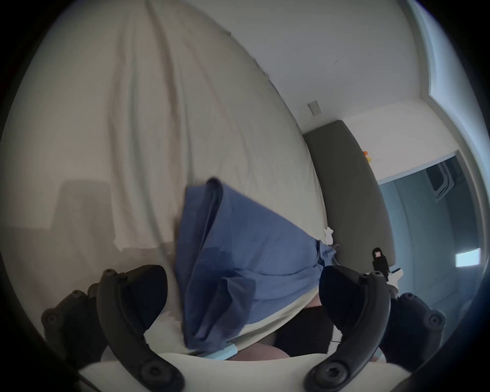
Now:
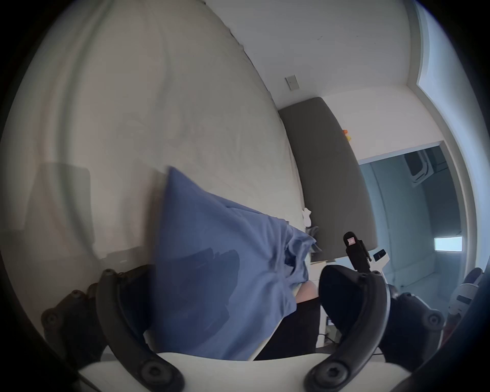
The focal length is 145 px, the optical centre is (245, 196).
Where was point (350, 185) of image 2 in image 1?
[369, 204]
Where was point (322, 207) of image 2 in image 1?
[344, 226]
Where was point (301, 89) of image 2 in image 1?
[323, 113]
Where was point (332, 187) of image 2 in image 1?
[353, 207]
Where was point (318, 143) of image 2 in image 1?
[340, 165]
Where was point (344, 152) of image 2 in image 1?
[364, 173]
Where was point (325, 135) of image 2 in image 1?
[346, 158]
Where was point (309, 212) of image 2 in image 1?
[332, 231]
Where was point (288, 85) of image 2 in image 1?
[311, 110]
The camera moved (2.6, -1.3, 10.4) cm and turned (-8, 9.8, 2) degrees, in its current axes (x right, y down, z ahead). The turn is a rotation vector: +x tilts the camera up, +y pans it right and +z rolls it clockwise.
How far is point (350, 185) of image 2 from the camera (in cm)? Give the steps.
In image 1: (369, 204)
Lens distortion: too large to triangulate
Depth ≈ 86.6 cm
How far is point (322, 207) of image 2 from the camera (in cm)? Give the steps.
In image 1: (344, 226)
Lens distortion: too large to triangulate
Depth ≈ 93.7 cm
